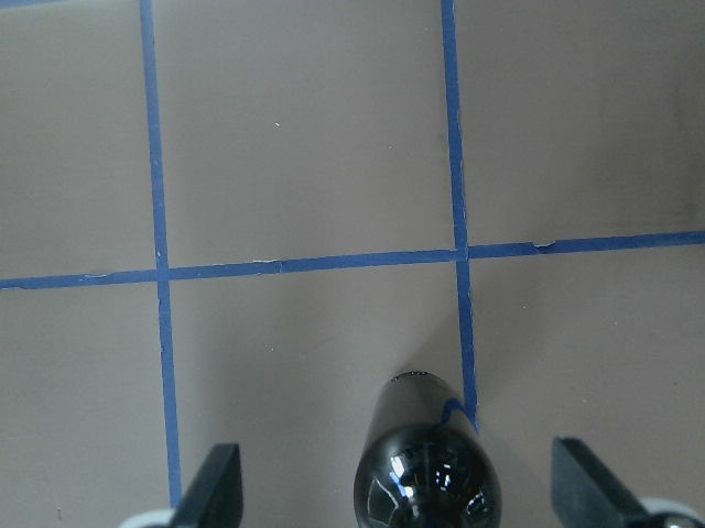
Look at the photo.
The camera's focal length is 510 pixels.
The Euclidean distance from the gripper fingertips to the bottle is 83 mm.
